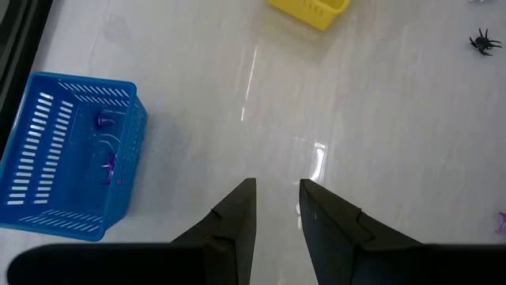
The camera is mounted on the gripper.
1. For a student exercise: find the displacement, in the gripper frame, from the fingertips to the black toy spider.
25.9 cm right, 6.6 cm up, 22.9 cm forward
2. Left of the end effector or right of it, where's the blue basket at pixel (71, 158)?
left
3. How much does the wrist need to advance for the fingertips to be even with the blue basket?
approx. 17.4 cm
